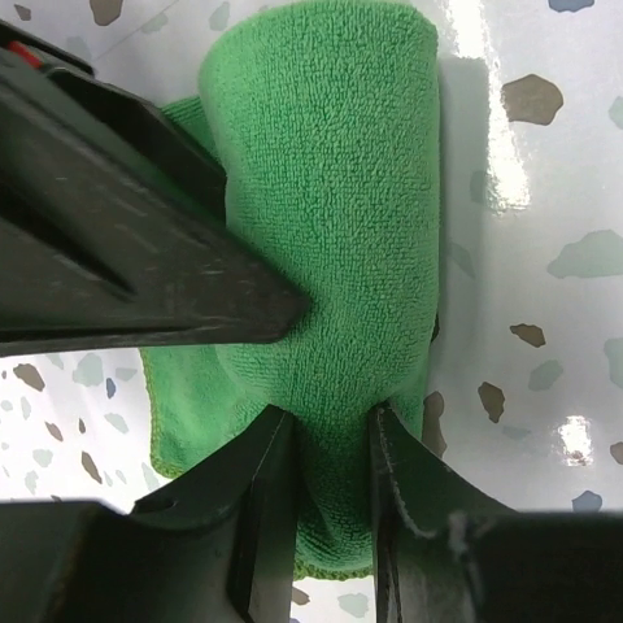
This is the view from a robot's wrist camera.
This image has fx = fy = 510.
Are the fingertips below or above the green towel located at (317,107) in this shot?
The fingertips appear below the green towel located at (317,107) in the shot.
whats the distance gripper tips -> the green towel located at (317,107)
The green towel located at (317,107) is 0.079 m away.
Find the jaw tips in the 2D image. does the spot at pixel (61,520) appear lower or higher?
The spot at pixel (61,520) is lower in the 2D image.
